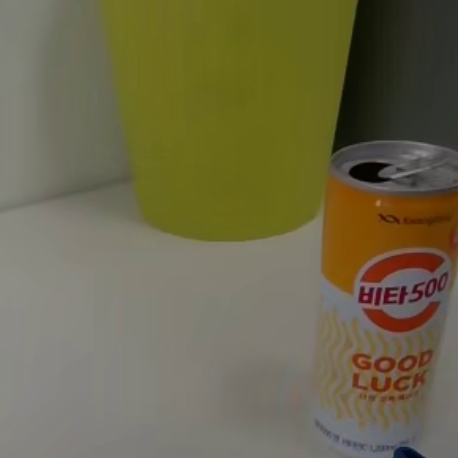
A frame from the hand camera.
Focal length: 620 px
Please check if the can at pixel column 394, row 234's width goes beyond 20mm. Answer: yes
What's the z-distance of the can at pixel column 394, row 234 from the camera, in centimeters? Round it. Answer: 22cm
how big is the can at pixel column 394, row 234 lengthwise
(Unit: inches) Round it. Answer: 5in
